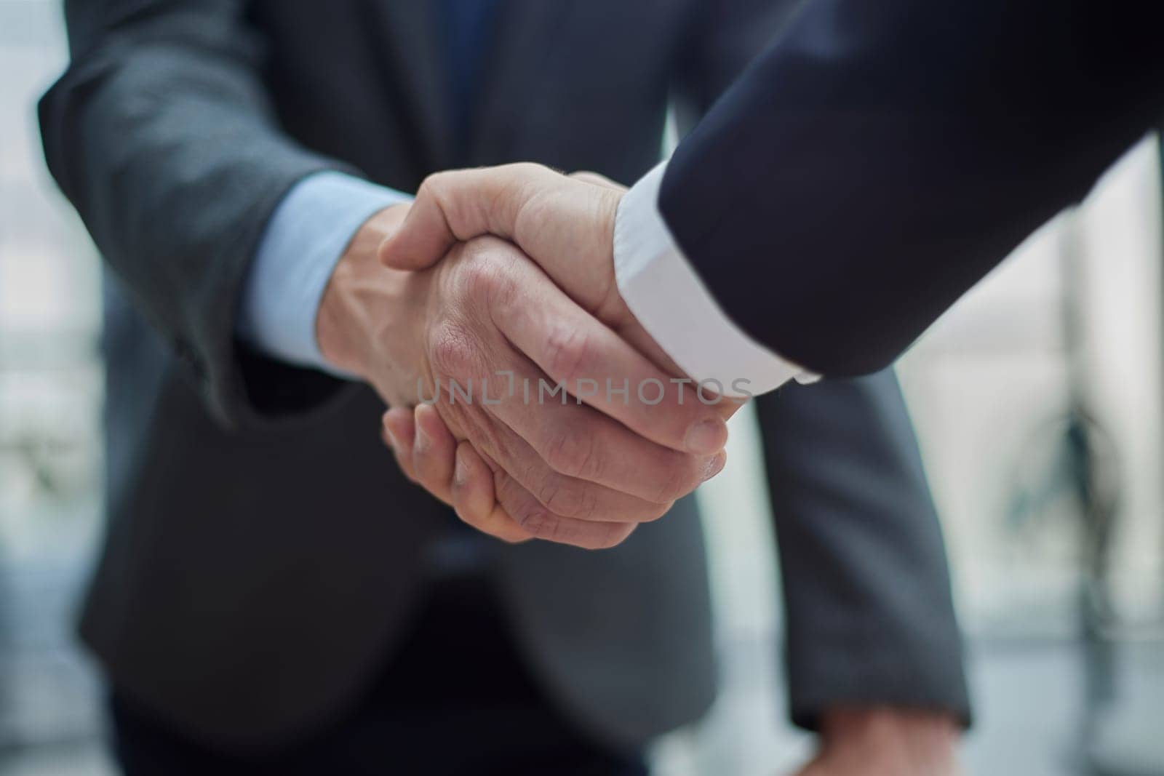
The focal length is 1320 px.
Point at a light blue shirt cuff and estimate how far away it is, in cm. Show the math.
Position in the image: (303, 263)
Edges: (263, 351), (345, 174)
Size in pixels = sqrt((345 - 263)^2 + (351 - 174)^2) = 195 px
Physical size ≈ 8.5 cm
Distance from the camera = focal length * physical size / size in pixels = 1320 * 8.5 / 195 = 57.5 cm
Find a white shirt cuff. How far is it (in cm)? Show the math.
Position in the image: (687, 304)
Edges: (620, 204), (754, 395)
Size in pixels = sqrt((754 - 620)^2 + (395 - 204)^2) = 233 px
Physical size ≈ 8.5 cm
Distance from the camera = focal length * physical size / size in pixels = 1320 * 8.5 / 233 = 48.2 cm
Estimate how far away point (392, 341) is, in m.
0.552
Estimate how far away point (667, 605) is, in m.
0.797
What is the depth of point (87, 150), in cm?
61.3
